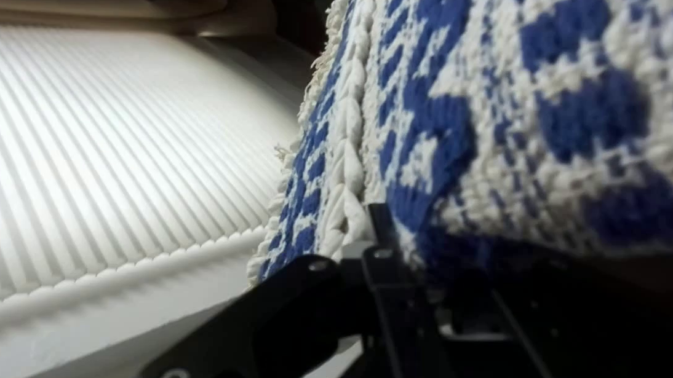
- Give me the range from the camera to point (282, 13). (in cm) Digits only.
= 158.2
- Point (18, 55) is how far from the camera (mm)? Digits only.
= 853
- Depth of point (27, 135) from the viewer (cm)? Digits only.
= 65.6
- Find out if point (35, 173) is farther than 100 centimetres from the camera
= Nope
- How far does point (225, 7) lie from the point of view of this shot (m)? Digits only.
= 1.334
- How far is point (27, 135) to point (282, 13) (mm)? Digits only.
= 1105
